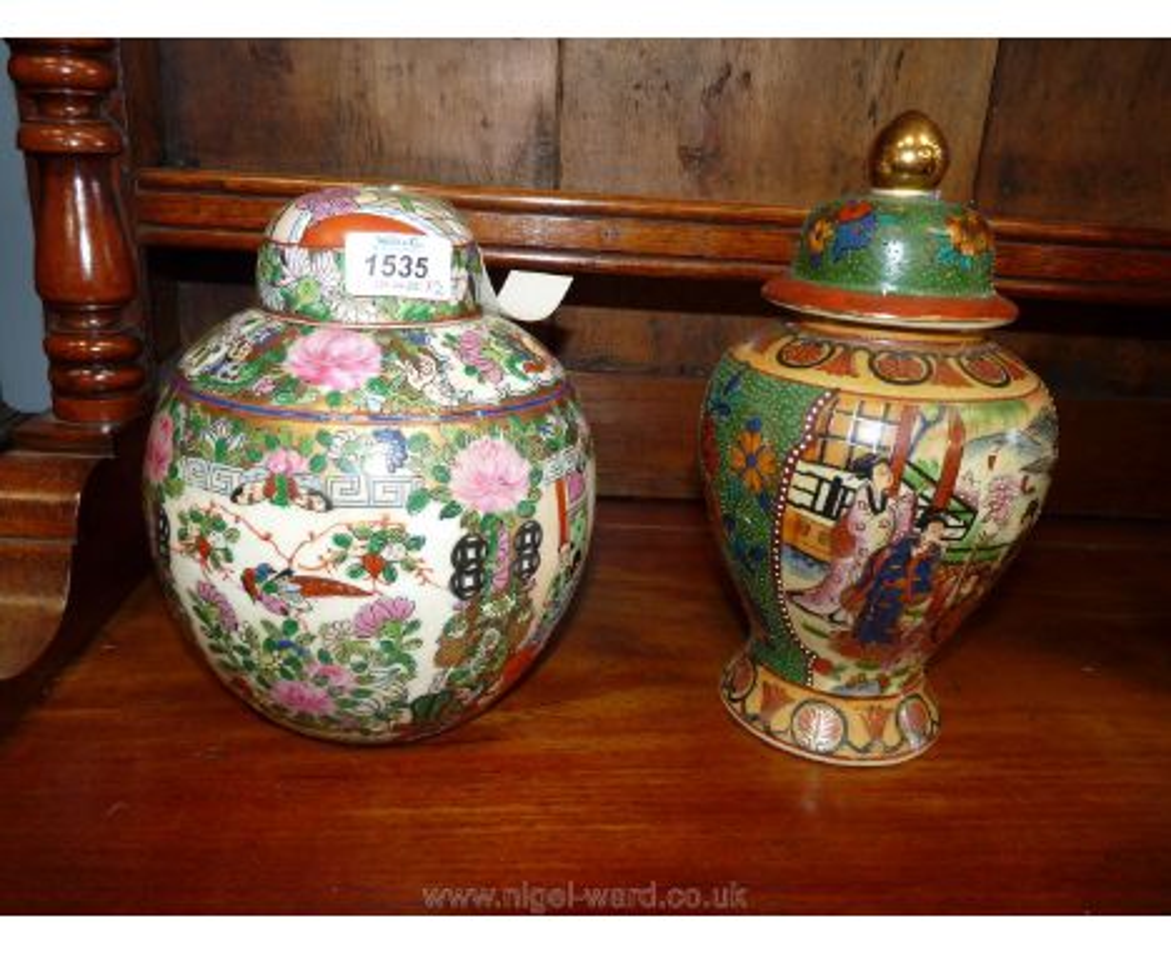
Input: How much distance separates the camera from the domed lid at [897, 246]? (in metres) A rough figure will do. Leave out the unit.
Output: 0.63
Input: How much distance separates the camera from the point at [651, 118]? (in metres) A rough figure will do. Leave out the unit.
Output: 0.85
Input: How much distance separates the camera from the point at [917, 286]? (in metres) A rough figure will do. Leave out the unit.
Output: 0.63
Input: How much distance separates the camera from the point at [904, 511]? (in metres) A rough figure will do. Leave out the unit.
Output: 0.61
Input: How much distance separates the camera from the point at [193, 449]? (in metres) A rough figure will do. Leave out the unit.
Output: 0.60
